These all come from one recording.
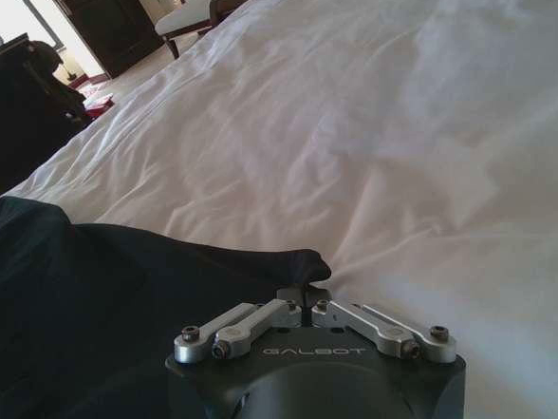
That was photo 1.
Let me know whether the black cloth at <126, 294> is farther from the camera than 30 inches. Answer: no
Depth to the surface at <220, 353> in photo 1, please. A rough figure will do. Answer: 5 inches
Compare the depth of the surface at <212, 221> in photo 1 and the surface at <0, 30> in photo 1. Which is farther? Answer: the surface at <0, 30> in photo 1
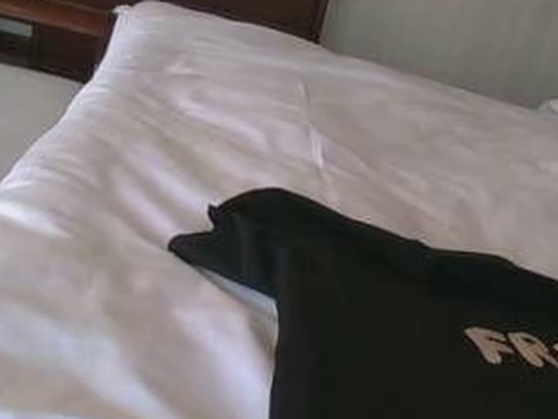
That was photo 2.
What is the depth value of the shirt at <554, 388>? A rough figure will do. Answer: 19 inches
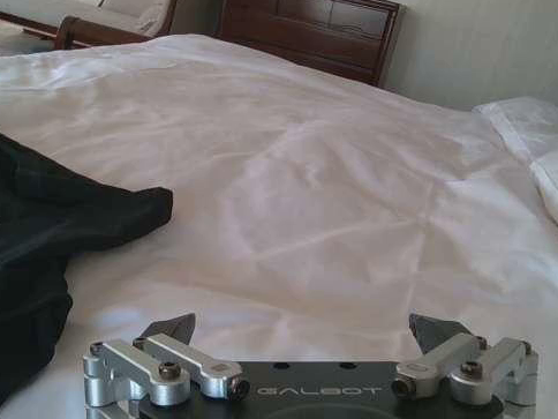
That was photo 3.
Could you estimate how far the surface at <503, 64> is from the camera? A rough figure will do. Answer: 119 inches
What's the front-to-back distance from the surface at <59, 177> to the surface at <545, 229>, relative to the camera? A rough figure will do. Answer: 3 inches
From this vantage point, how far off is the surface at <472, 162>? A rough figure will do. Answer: 32 inches
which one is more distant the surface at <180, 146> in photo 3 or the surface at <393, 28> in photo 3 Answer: the surface at <393, 28> in photo 3
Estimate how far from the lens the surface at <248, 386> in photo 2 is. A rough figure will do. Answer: 16 inches
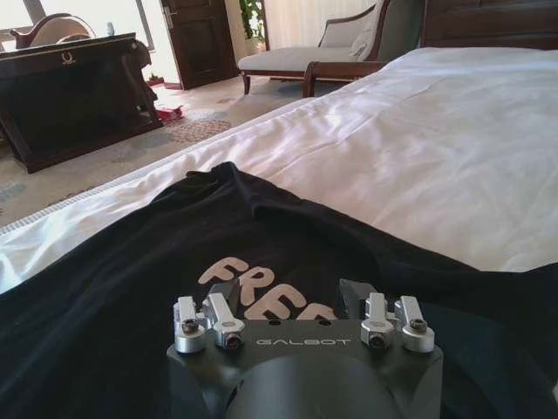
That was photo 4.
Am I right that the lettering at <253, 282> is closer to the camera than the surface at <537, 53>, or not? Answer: yes
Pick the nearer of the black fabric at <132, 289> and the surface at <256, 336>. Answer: the surface at <256, 336>
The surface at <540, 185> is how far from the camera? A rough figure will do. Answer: 17 inches
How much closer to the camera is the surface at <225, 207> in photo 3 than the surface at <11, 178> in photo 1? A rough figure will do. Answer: 91 inches
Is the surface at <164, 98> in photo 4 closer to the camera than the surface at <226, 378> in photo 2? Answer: no
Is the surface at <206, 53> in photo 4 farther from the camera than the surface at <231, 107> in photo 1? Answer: yes
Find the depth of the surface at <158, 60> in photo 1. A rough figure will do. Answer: 167 inches
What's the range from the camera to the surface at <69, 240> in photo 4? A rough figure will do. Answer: 18 inches
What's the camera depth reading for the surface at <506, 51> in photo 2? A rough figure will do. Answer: 147 inches
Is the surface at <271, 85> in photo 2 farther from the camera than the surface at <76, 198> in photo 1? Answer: yes
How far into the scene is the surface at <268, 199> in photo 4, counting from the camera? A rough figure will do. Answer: 17 inches
